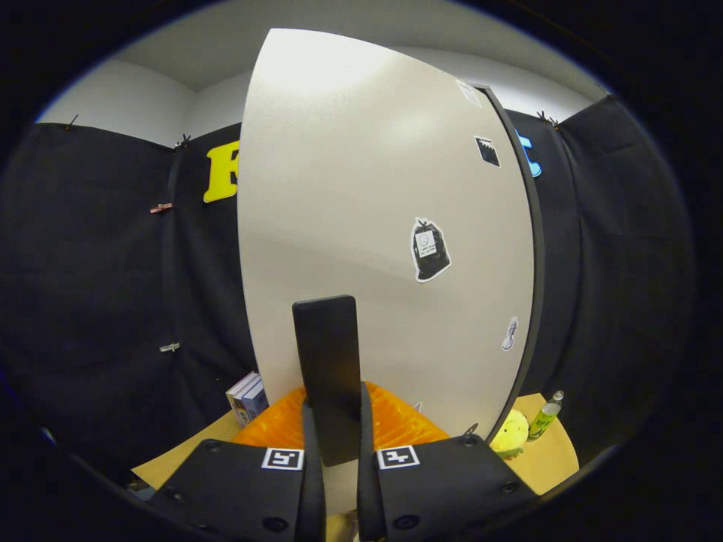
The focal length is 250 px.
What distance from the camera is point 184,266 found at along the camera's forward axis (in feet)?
2.69

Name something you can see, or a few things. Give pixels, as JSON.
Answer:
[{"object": "tan table", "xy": [553, 459]}, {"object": "green bottle", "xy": [546, 418]}, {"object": "white shoe cabinet door", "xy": [380, 226]}, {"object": "yellow toy", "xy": [510, 433]}]

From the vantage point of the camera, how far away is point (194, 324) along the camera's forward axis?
0.83 metres

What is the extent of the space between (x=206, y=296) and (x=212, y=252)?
0.20 m

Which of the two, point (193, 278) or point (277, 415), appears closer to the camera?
point (277, 415)

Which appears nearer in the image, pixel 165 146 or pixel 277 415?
pixel 277 415

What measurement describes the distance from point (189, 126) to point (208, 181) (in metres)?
0.46

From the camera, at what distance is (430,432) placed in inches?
3.02

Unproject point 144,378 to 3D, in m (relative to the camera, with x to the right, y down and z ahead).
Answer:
(-0.888, 0.503, 0.620)

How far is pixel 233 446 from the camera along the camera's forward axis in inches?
2.19

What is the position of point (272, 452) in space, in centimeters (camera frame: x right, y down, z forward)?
(-2.9, 7.0, 5.7)

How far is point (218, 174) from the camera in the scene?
76.6cm

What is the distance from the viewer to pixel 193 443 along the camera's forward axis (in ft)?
1.42

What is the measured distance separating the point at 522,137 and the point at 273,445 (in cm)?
114.0

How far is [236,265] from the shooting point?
2.677 ft

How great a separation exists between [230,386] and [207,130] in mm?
1328

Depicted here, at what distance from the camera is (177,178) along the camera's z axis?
766 millimetres

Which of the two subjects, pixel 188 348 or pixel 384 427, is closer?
pixel 384 427
